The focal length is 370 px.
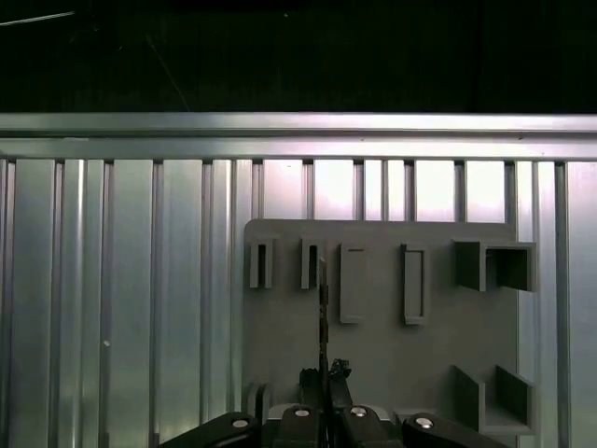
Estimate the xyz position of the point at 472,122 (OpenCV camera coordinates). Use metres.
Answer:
(0.136, -0.083, 0.287)

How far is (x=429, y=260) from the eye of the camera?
0.269 metres

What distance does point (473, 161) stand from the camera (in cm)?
28.9

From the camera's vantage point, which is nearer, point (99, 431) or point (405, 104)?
point (99, 431)

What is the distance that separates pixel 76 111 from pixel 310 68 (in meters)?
0.716

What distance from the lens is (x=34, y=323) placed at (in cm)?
28.5

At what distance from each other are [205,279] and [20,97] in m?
1.192

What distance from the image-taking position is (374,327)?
0.278 m

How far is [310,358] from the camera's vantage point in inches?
10.96

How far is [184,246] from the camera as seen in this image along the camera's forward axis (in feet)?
0.943

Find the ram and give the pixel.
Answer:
(323, 313)

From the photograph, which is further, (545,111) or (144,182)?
(545,111)

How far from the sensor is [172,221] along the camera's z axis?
288 mm

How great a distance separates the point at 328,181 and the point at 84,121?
199 mm

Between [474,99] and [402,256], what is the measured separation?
0.999 metres

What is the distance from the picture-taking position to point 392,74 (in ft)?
3.555

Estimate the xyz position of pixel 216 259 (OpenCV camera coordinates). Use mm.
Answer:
(-64, 24, 287)

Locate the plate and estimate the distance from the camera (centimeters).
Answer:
[372,345], 27.8 centimeters
